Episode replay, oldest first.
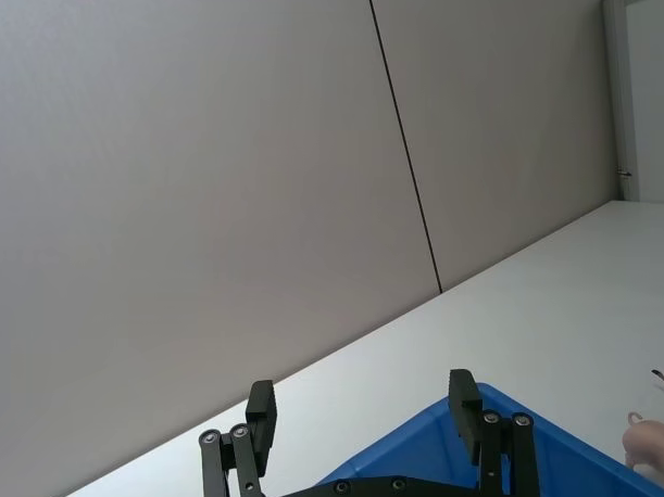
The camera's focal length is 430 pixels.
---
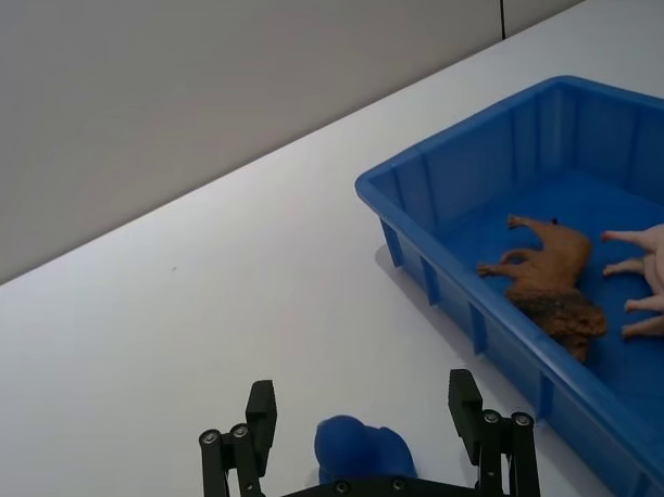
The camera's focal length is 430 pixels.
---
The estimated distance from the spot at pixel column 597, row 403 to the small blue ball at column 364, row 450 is 0.088 m.
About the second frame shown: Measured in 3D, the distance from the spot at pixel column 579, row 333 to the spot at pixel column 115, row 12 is 0.455 m.
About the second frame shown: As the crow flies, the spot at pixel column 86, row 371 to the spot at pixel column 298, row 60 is 0.375 m.
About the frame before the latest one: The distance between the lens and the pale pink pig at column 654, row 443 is 0.278 m.
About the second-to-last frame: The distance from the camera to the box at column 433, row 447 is 0.319 m.
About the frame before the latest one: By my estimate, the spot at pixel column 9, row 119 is 0.398 m from the camera.
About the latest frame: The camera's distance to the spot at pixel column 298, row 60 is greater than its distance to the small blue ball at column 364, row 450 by 0.308 m.
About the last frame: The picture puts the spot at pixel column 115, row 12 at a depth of 0.395 m.
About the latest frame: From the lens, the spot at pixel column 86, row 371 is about 0.320 m away.
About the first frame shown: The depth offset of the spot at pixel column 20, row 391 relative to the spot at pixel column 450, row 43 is -0.161 m.
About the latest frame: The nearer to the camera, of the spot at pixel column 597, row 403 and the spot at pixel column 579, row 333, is the spot at pixel column 597, row 403.
